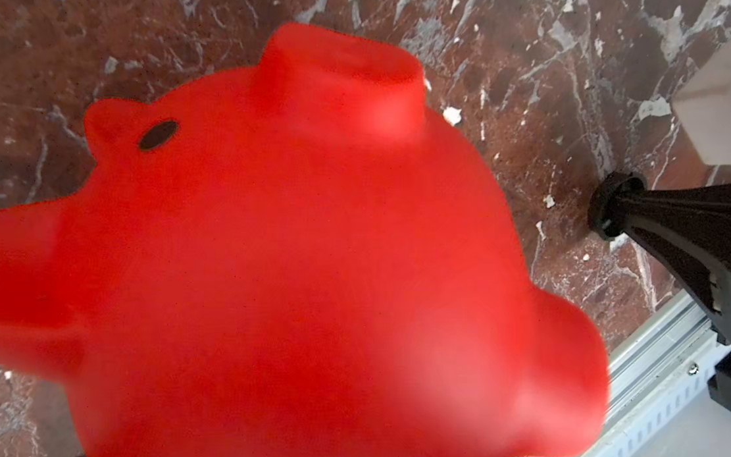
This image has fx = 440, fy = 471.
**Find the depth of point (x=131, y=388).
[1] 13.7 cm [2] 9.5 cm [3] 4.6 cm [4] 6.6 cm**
4

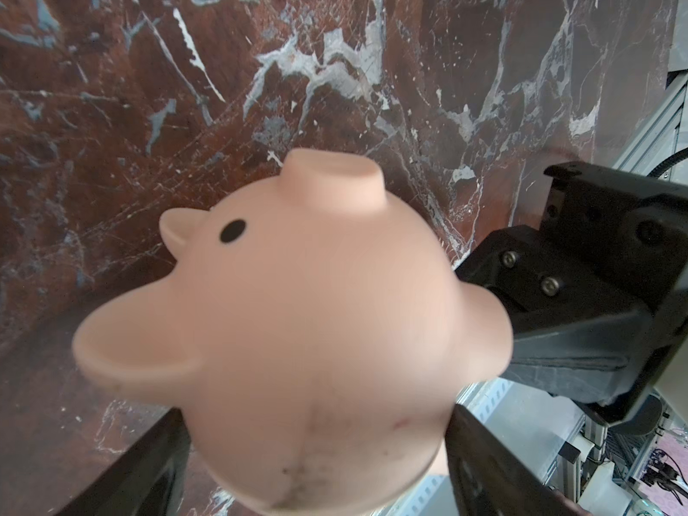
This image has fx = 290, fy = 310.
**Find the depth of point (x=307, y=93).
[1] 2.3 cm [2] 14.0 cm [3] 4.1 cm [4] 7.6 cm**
2

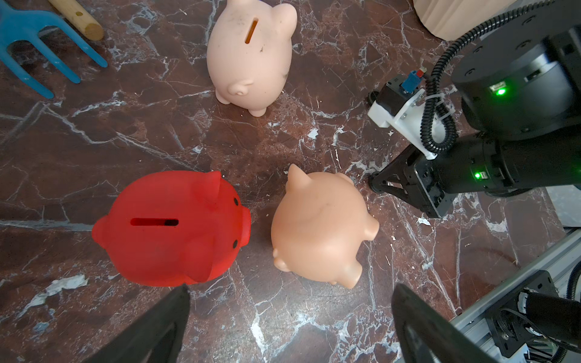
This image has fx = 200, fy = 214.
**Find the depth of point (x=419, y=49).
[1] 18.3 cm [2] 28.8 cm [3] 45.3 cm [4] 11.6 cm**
3

